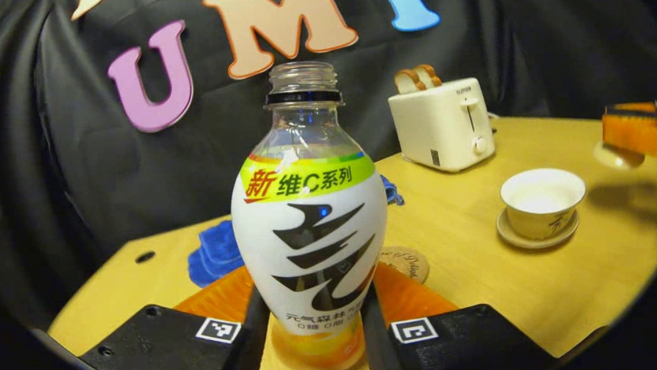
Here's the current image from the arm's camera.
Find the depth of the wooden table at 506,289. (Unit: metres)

0.15 m.

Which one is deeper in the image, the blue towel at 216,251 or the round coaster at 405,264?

The blue towel.

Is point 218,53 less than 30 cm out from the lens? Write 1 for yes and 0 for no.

0

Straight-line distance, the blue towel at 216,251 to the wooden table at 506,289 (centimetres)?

36 cm.

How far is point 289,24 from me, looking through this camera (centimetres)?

53 cm.

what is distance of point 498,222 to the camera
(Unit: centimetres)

21 cm.

